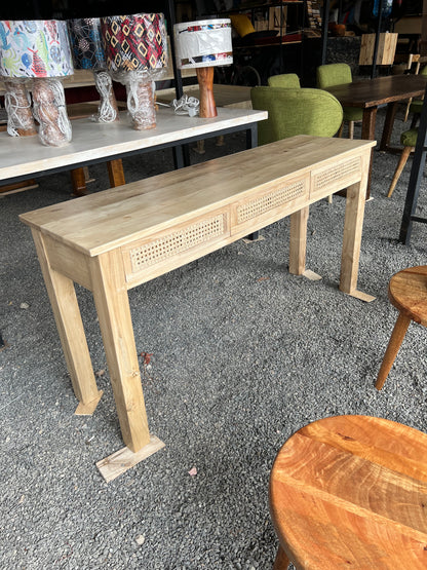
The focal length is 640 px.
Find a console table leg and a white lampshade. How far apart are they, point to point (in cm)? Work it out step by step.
Console table leg: pixel (120, 346), depth: about 217.8 cm
White lampshade: pixel (203, 43), depth: about 292.7 cm
Offset in the image plane: about 133.7 cm
Depth offset = 292.7 - 217.8 = 74.9 cm
Distance = sqrt(offset in the image plane^2 + depth offset^2) = sqrt(133.7^2 + 74.9^2) = 153.3 cm
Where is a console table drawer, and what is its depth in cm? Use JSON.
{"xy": [175, 247], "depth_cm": 222.9}
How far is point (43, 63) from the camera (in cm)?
245.8
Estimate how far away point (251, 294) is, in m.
3.332
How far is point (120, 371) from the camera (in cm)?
221.0
